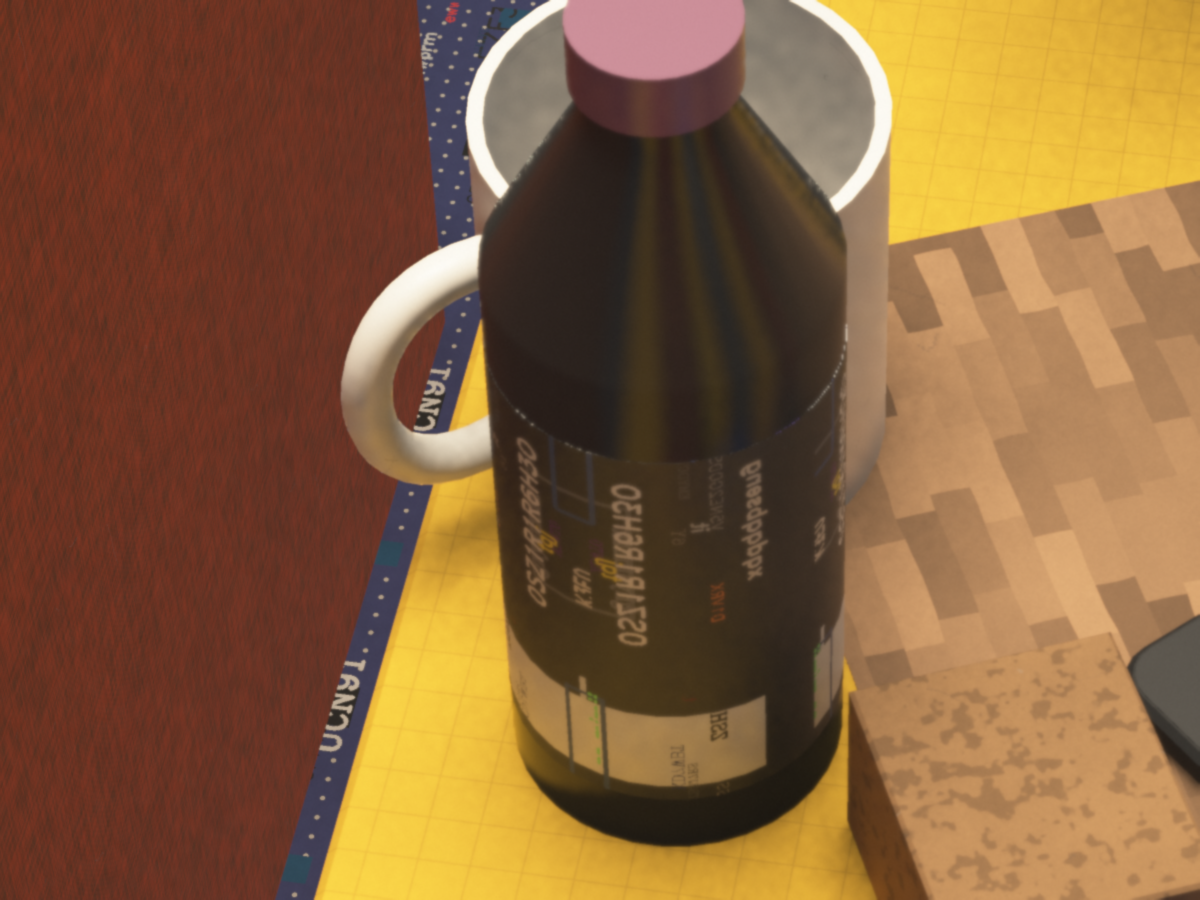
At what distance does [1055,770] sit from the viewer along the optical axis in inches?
31.43

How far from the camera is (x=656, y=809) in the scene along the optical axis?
833 millimetres

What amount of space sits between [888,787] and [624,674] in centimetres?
5.2

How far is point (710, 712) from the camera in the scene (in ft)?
2.661

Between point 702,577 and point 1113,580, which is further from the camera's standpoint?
point 1113,580

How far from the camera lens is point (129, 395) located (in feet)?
5.316

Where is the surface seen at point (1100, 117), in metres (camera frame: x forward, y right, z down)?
(0.970, 0.110, -0.073)

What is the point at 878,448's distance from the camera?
35.55 inches

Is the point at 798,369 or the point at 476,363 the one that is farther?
the point at 476,363

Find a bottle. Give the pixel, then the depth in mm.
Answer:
[668,438], 754 mm

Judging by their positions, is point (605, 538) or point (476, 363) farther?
point (476, 363)

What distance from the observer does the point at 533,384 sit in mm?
758

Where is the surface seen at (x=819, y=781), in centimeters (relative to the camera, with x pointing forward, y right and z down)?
(85.0, 4.2, 6.4)

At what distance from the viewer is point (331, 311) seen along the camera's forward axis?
76.50 inches

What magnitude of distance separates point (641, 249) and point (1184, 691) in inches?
6.89

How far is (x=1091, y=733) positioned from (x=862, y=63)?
14.3 cm

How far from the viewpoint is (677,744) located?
81.7 cm

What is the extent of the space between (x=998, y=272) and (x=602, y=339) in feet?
0.699
